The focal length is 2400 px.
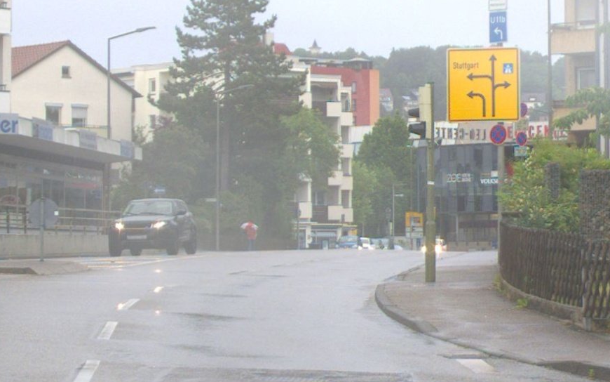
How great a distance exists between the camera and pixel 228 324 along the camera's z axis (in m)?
26.2

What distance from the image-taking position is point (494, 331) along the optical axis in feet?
81.9

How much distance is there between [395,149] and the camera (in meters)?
48.6

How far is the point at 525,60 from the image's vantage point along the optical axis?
4843 cm

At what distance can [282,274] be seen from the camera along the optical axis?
1917 inches

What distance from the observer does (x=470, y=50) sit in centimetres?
4875

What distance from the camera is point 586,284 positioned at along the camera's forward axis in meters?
26.4

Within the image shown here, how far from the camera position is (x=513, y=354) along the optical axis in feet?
75.2
